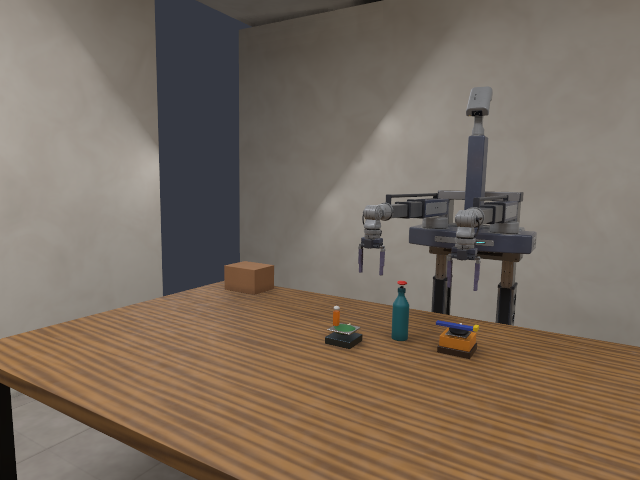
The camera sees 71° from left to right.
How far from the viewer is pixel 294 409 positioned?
1.23 metres

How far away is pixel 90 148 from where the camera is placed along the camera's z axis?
10.568ft

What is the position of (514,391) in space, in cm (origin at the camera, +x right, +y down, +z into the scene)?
(59.5, 46.3, 136.6)

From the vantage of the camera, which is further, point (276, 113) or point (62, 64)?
point (276, 113)

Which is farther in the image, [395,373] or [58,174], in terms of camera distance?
[58,174]

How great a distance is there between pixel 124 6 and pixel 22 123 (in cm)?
122.0

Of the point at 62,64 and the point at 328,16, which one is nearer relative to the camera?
the point at 62,64

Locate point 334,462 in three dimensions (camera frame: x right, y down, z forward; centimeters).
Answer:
(3.3, 50.0, 100.5)

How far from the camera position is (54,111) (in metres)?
2.99

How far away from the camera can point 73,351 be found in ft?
5.30

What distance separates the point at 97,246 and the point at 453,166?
9.598 ft

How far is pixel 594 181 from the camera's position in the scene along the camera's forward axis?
10.873 ft

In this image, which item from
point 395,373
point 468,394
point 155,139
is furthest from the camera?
point 155,139

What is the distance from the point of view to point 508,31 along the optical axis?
3.50 m

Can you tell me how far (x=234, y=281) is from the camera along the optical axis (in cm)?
251.8

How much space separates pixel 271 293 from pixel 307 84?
8.939 feet

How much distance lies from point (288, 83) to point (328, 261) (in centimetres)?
187.5

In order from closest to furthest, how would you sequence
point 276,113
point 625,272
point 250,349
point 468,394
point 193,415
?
point 193,415
point 468,394
point 250,349
point 625,272
point 276,113

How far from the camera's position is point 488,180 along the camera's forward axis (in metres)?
3.69

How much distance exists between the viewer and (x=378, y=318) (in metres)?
2.07

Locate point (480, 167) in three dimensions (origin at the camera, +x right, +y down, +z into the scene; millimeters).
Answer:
(807, -365, 2248)

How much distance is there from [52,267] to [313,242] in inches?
93.41

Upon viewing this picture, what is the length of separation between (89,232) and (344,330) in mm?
2396
